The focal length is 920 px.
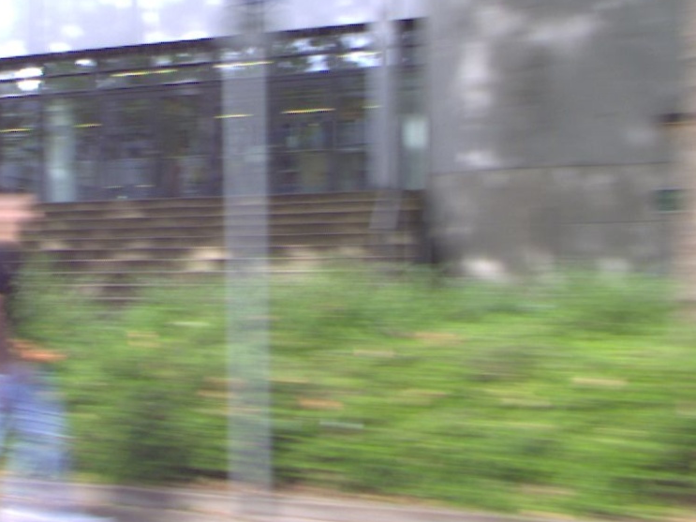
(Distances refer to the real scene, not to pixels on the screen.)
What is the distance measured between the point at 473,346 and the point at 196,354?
174cm

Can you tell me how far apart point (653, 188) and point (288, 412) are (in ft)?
27.8

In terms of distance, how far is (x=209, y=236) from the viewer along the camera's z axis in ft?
42.1

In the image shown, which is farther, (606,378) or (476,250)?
(476,250)

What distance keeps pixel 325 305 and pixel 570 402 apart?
190 cm

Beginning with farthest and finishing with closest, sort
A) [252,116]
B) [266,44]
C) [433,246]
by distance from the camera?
[252,116] → [433,246] → [266,44]

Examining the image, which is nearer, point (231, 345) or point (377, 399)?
point (377, 399)

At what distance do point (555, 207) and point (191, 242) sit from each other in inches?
187

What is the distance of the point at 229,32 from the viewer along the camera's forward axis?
4636mm

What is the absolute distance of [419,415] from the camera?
5228 mm

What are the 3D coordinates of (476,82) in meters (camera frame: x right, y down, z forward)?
(1.63, -2.30, 12.95)

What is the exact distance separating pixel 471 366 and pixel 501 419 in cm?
43

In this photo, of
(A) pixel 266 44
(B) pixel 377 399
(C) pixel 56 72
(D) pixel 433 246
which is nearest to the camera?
(A) pixel 266 44

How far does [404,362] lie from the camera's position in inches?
220

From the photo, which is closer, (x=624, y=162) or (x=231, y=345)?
(x=231, y=345)

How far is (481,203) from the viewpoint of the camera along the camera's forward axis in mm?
12949

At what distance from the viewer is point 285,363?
18.8 feet

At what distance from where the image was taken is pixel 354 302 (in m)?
6.41

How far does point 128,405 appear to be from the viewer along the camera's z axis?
5258 millimetres

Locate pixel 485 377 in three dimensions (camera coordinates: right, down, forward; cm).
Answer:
(75, 64, 552)

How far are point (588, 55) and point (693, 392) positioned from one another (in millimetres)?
8362

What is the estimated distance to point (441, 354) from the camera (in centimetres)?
570

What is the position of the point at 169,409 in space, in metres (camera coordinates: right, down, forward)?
(-1.04, 0.83, 5.27)
